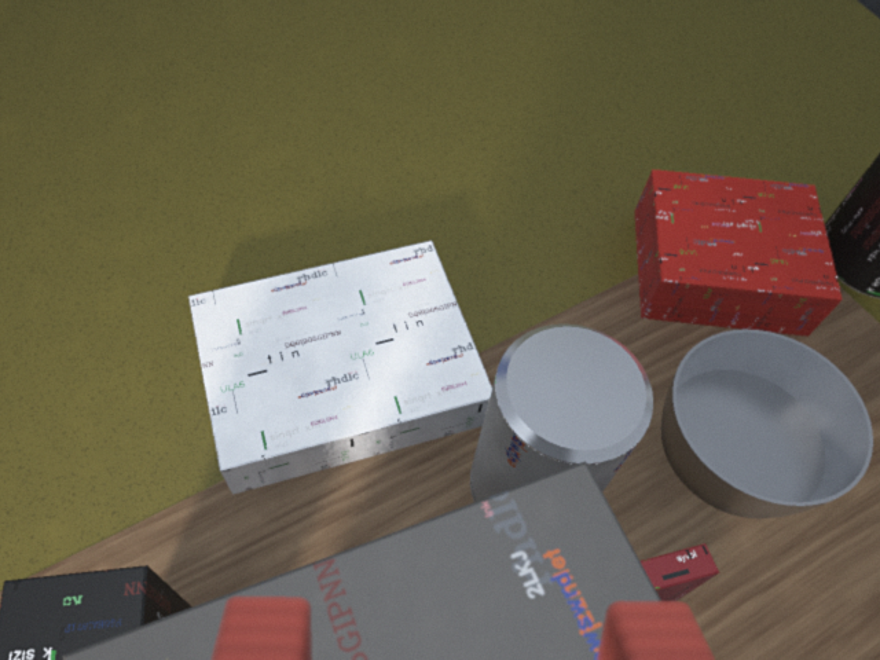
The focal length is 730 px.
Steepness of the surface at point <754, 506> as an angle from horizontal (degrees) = 83
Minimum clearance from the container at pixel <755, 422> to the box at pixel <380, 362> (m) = 0.093
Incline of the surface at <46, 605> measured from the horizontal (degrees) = 0
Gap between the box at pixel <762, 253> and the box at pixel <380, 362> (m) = 0.120
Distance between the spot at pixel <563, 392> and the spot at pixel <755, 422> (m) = 0.184
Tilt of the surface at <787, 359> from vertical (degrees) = 7
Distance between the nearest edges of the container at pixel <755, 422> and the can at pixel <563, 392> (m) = 0.043
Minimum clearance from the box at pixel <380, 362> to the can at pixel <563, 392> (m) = 0.010
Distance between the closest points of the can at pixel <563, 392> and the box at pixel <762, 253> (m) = 0.106
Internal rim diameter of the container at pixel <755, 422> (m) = 0.099
